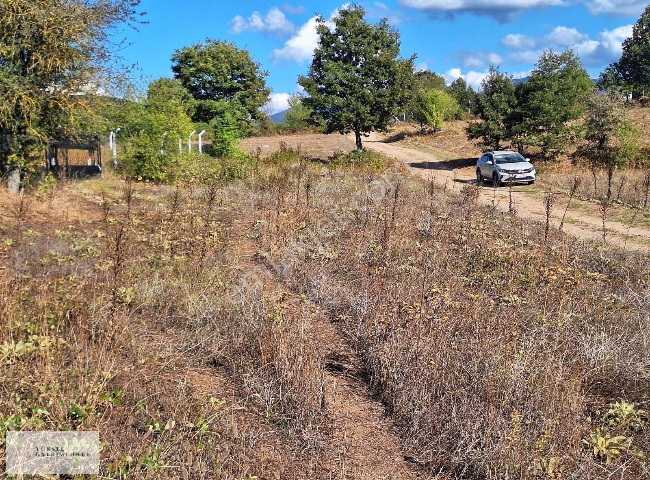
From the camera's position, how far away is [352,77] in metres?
24.9

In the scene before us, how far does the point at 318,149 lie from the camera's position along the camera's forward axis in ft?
119

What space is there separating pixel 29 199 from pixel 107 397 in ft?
30.1

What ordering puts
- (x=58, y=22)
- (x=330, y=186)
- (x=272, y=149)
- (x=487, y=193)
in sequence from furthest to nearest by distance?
(x=272, y=149), (x=487, y=193), (x=330, y=186), (x=58, y=22)

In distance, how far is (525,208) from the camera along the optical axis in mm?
14352

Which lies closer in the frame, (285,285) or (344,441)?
(344,441)

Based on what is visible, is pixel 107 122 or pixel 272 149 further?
pixel 272 149

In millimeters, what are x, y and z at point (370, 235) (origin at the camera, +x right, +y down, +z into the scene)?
(773, -72, 8680)

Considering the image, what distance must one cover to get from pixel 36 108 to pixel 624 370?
1259 cm

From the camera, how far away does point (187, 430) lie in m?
3.27

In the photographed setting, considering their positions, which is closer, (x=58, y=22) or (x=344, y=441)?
(x=344, y=441)

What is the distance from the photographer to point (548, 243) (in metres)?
8.38

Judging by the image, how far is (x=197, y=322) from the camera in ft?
16.2

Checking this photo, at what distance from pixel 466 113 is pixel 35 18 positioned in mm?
52655

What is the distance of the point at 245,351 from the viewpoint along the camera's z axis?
4.57m

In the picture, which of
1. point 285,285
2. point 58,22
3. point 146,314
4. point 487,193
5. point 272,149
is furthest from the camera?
point 272,149

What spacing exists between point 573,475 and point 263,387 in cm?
220

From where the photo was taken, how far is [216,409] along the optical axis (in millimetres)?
3451

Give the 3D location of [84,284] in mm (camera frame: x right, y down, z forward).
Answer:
(-2395, 439, 5117)

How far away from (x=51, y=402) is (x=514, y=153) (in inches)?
811

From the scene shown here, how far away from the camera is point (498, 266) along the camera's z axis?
277 inches

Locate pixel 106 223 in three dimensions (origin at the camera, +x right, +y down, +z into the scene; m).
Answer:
(-2.54, -0.19, 5.97)

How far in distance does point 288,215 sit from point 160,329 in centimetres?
473
